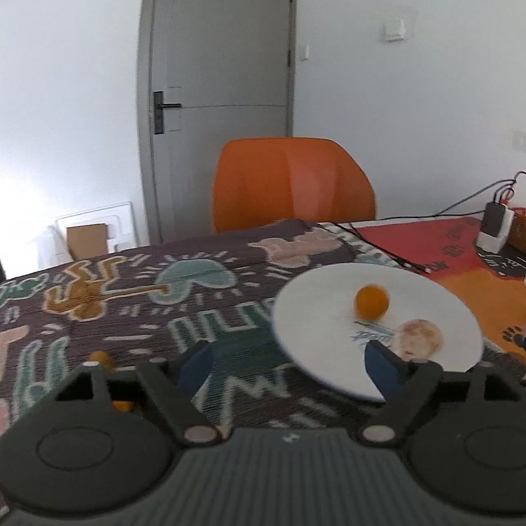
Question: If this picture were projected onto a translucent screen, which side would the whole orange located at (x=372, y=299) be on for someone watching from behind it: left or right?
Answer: left

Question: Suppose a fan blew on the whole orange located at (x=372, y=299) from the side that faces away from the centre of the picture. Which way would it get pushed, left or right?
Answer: left

